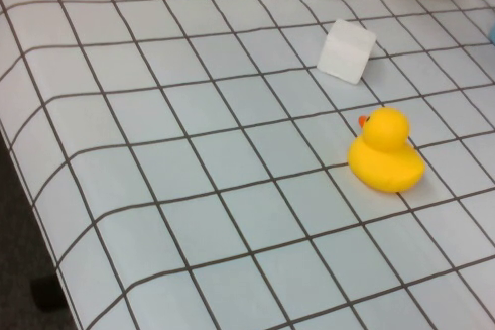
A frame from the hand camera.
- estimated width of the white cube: 3.6 centimeters.
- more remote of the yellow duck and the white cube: The white cube.
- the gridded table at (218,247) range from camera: 34.8 centimeters.
